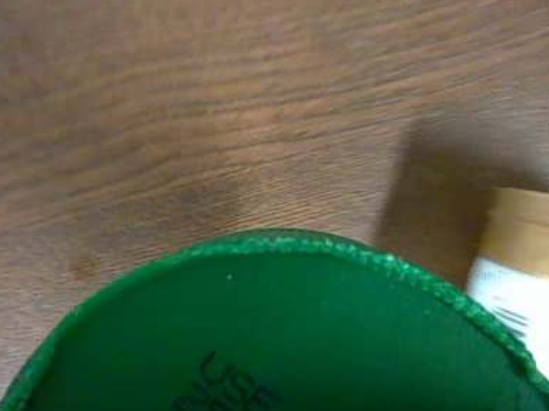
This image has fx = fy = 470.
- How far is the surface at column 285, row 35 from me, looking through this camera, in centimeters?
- Looks like 17.4 centimeters.
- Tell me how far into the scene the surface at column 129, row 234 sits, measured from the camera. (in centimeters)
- Looks like 17.9 centimeters.
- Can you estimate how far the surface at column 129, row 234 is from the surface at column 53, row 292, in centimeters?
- Just about 3.8 centimeters.
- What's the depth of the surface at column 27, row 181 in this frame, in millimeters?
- Somewhere near 177 millimeters.
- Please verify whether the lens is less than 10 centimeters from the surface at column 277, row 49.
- no
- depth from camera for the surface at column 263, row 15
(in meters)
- It's 0.174 meters away.
